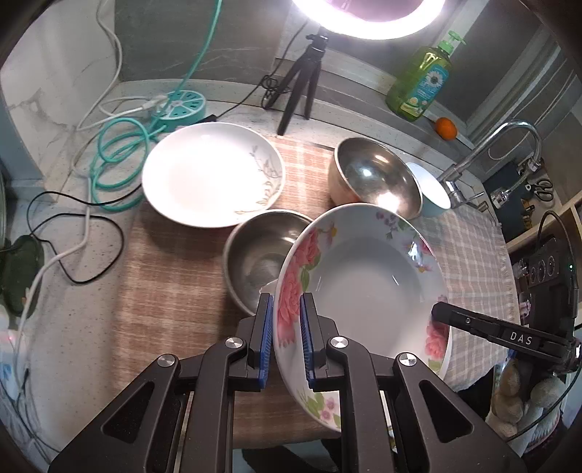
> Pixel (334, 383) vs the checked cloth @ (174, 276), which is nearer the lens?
pixel (334, 383)
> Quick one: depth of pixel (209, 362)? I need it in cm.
approximately 6.7 centimetres
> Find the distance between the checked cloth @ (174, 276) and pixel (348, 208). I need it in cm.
approximately 18.5 centimetres
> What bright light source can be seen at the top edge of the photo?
A glowing white ring-shaped light is visible there.
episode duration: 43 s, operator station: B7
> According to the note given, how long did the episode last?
The episode lasted 43 s.
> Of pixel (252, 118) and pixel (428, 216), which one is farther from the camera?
pixel (252, 118)
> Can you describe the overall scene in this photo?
A robot gripper with dark fingers reaches over a kitchen counter covered partly by a checked cloth. On and around the cloth are white plates, one with a floral rim, and metal bowls. Cables, a small tripod, a green soap bottle and a faucet surround them.
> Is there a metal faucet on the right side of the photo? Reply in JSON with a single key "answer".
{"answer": "yes"}
